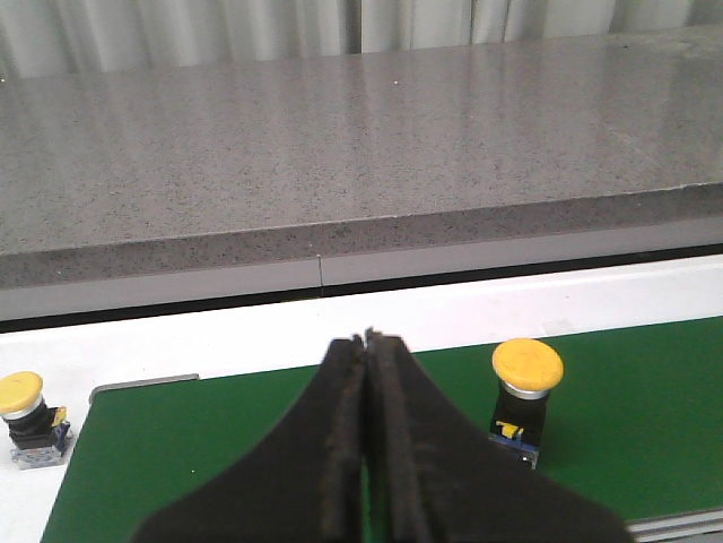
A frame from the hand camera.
Q1. Please tell me the depth of pixel (111, 470) as seen from the camera. (Unit: cm) Just the number.
A1. 35.7

Q2. Please tell me the depth of pixel (453, 397) as seen from the camera. (Unit: cm) Just the number.
A2. 39.1

Q3. Please tell me the depth of pixel (519, 415) as seen from the camera. (Unit: cm) Just the number.
A3. 32.3

Q4. Please tell me the depth of pixel (19, 502) as seen from the camera. (Unit: cm) Just the number.
A4. 41.6

Q5. Please tell me the depth of pixel (92, 78) as seen from the camera. (Unit: cm) Just the number.
A5. 101.4

Q6. Please tell me the depth of pixel (644, 415) as seen from the camera. (Unit: cm) Just the number.
A6. 36.9

Q7. Pixel (462, 508): more than 3.8 cm from the lens or not? Write 1 for yes and 0 for no.
A7. 1

Q8. How far apart, point to point, are pixel (111, 470) and pixel (92, 78) in cm? Just the number.
A8. 86.1

